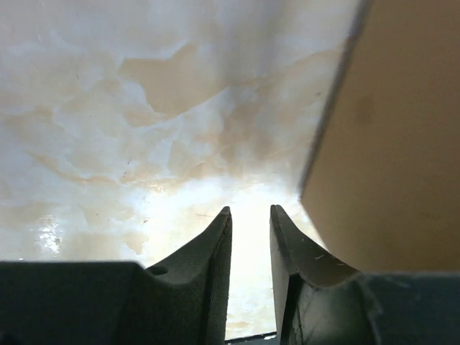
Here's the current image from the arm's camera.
The lateral correction needed for the box at [445, 144] is to the right.
